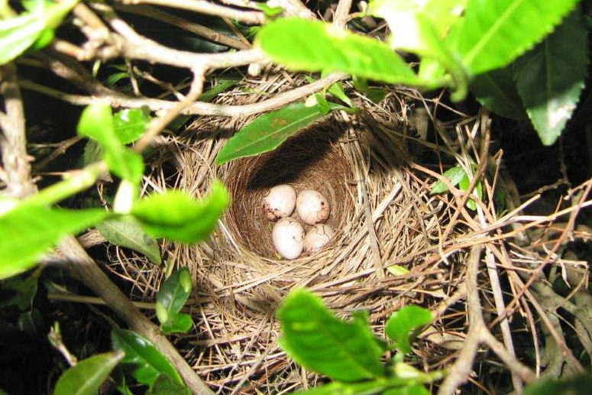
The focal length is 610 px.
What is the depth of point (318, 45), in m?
0.137
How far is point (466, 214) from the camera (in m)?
0.237
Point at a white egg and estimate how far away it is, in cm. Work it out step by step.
Position in the image: (288, 237)
Edges: (285, 218), (292, 258)
Size in pixels = sqrt((292 - 285)^2 + (258 - 218)^2) = 41 px
Actual size ≈ 2.3 cm
Depth = focal length * actual size / size in pixels = 610 * 2.3 / 41 = 34.2 cm
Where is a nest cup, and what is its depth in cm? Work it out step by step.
Position in the image: (297, 172)
Edges: (227, 222), (344, 153)
Size in pixels = sqrt((344 - 227)^2 + (222 - 153)^2) = 136 px
Actual size ≈ 7.6 cm
Depth = focal length * actual size / size in pixels = 610 * 7.6 / 136 = 34.1 cm
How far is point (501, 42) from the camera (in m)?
0.143
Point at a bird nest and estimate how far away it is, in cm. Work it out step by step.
Position in the image: (336, 273)
Edges: (137, 298), (431, 179)
Size in pixels = sqrt((431 - 137)^2 + (298 - 179)^2) = 317 px
Actual size ≈ 13.8 cm
Depth = focal length * actual size / size in pixels = 610 * 13.8 / 317 = 26.6 cm
